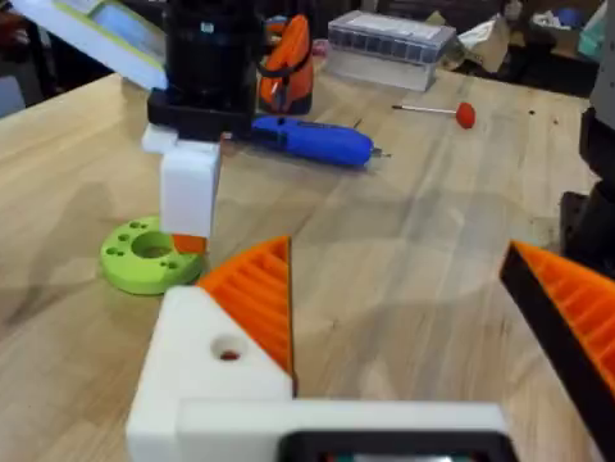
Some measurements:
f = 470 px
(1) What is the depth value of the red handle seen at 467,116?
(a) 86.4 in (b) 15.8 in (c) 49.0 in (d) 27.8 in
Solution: (d)
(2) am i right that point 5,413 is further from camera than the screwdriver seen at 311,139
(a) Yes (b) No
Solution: (b)
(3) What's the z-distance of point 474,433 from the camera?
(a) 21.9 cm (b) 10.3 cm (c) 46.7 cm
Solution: (b)
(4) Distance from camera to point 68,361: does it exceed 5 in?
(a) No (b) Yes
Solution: (b)
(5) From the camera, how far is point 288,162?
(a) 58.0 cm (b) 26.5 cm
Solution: (a)
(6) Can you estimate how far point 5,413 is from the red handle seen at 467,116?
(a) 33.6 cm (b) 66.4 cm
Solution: (b)
